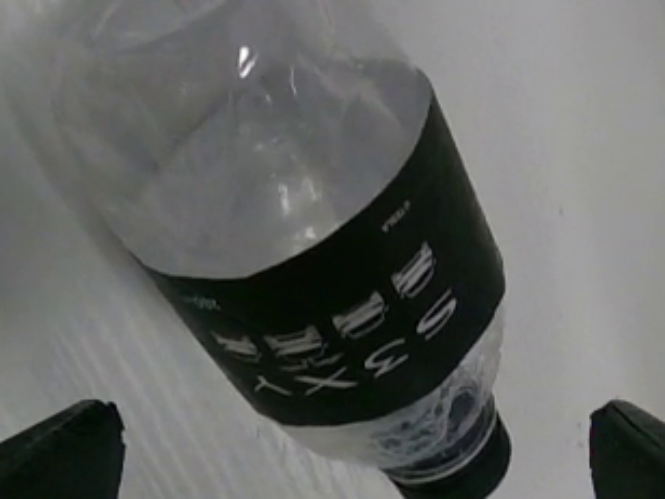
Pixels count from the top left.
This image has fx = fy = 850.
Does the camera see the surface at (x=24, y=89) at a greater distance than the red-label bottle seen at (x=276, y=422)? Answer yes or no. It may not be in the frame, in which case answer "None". None
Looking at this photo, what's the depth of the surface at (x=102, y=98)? About 17.0cm.
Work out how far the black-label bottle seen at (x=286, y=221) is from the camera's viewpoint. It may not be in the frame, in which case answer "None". 13.7cm, roughly.
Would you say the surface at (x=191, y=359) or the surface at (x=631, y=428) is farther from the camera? The surface at (x=191, y=359) is the more distant one.
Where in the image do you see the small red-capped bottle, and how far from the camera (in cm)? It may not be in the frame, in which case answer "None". None
